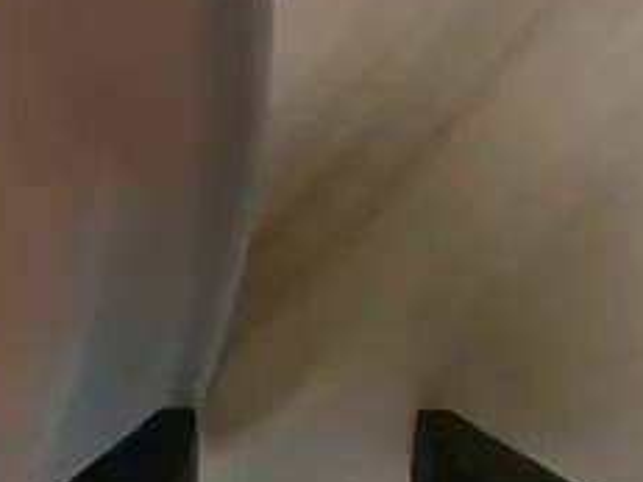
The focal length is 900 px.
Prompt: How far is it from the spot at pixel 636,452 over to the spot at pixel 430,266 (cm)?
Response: 3 cm.

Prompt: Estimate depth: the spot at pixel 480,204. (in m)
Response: 0.10 m.

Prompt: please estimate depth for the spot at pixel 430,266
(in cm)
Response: 10 cm.

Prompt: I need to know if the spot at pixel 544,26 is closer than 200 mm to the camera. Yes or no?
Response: Yes.

